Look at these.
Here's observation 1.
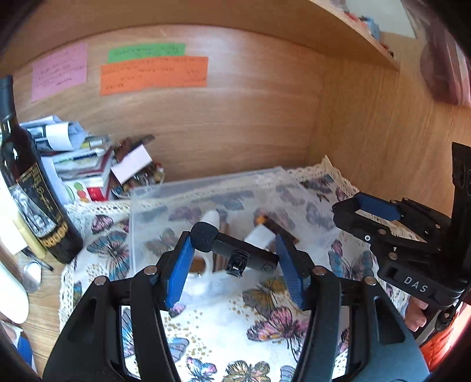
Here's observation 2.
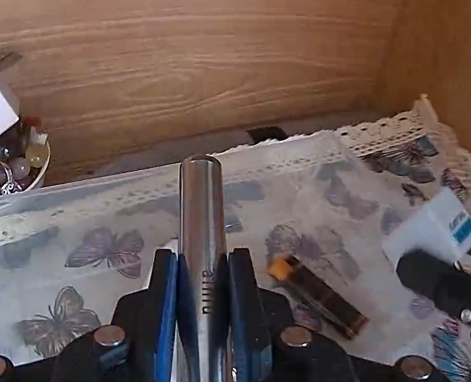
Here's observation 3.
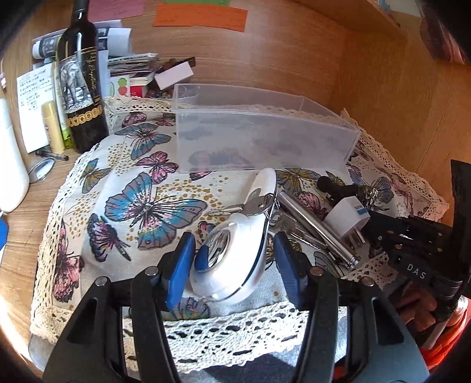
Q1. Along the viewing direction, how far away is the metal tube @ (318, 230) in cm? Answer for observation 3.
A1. 14.8 cm.

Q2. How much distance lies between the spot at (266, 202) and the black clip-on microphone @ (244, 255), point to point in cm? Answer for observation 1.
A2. 25.1 cm.

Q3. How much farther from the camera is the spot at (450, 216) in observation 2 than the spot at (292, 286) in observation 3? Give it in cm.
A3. 7.1 cm.

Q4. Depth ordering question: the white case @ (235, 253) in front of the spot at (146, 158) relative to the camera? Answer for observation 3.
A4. Yes.

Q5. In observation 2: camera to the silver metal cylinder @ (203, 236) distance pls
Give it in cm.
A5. 12.5 cm.

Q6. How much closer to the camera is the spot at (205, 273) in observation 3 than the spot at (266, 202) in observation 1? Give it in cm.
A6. 26.3 cm.

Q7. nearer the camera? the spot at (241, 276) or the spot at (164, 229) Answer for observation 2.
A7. The spot at (241, 276).

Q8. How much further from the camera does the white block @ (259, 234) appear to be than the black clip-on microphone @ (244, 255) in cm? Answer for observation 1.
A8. 12.8 cm.

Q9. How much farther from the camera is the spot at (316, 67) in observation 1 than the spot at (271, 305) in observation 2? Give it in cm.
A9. 26.0 cm.

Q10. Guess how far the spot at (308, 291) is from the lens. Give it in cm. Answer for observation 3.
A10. 6.4 cm.

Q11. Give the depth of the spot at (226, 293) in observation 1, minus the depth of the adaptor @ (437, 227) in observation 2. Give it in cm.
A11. 5.4 cm.

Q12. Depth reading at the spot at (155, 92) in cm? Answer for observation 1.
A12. 27.6 cm.

